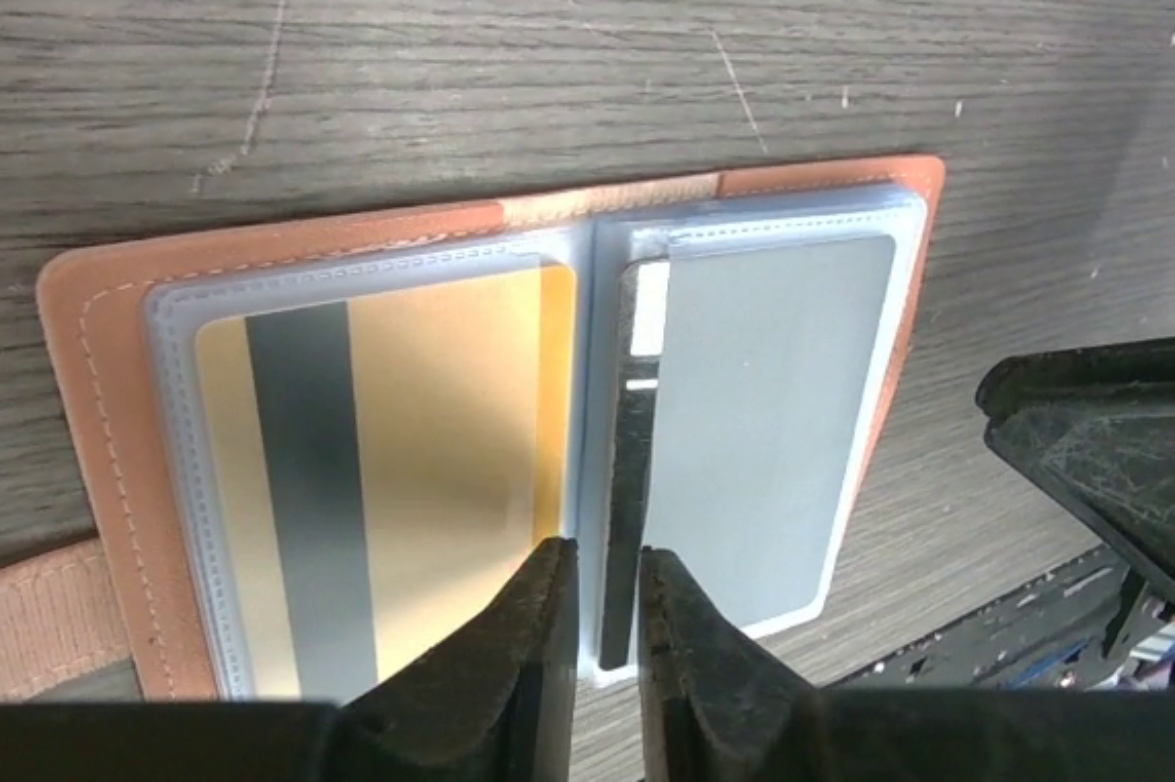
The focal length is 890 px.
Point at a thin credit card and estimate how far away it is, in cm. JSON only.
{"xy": [385, 397], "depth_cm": 12.4}
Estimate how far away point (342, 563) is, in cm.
13.4
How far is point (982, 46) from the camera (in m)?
0.174
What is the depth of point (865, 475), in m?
0.228
